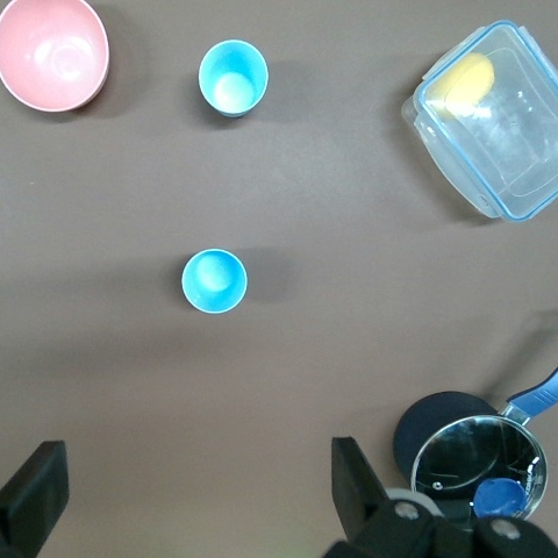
**Along the approach vector, what's the offset from the TCP to the sky-blue cup at pixel (213, 278)? Reply in plain English.**
About 17.5 inches.

**In its own camera frame, must the tool tip rise or drop to point straight at the sky-blue cup at pixel (213, 278)? Reply in plain English.**
That's a move up.

